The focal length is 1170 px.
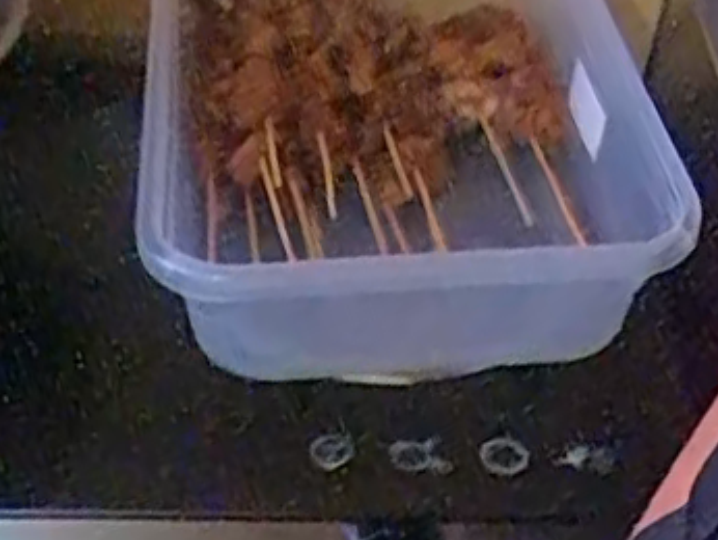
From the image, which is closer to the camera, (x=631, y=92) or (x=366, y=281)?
(x=366, y=281)

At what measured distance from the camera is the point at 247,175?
62.7 cm

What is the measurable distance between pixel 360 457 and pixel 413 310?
0.114m

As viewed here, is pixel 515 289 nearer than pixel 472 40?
Yes

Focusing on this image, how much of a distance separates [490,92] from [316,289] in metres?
0.242

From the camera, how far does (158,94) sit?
573 millimetres

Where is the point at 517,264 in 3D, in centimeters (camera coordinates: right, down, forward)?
(6.7, -0.2, 49.4)

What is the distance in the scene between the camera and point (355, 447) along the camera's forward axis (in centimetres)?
59.5

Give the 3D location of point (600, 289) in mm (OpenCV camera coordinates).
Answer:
(107, 9, 513)

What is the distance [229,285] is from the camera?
1.589ft

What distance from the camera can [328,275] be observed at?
0.484 metres

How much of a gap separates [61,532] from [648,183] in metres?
0.340

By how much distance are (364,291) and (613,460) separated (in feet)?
0.610

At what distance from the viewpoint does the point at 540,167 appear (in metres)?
0.652

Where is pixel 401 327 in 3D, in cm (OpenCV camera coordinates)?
(1.9, 2.6, 52.3)

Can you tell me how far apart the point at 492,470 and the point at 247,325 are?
16.5 centimetres

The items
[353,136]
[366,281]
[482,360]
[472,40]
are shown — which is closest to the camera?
[366,281]

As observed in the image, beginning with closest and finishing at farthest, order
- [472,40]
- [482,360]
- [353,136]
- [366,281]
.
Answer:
[366,281] < [482,360] < [353,136] < [472,40]

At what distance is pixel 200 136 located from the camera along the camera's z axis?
0.580m

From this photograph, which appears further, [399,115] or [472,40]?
[472,40]

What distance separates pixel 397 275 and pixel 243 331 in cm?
7.6

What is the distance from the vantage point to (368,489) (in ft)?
1.919

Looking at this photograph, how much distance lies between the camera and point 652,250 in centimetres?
50.5
